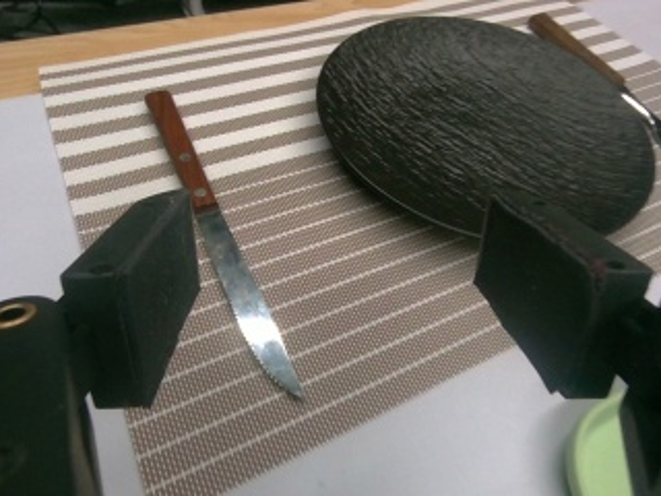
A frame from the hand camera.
Need depth of the placemat at <343, 311> from the camera. In cm, please. Round it. Return JSON. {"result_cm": 22}
quick q: point <445, 459> farther from cam than point <496, 339>? Return JSON. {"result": false}
farther from camera: the knife at <224, 242> or point <46, 71>? Return JSON. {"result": "point <46, 71>"}
the depth at point <348, 428> in cm? Round it. Return JSON. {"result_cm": 19}
Along the viewing direction, how far away is point <281, 23> in cm? Round it. Return JSON. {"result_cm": 37}
Estimate the distance from the camera to point <23, 311>. In cm, please. Round it. Return JSON. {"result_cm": 7}
What is the distance between point <496, 339> and point <348, 428>, measured point to point in cm? Round it. Return JSON. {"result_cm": 9}
Let me know the depth of point <240, 158>. In cm, please. Round it. Return JSON. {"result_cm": 27}
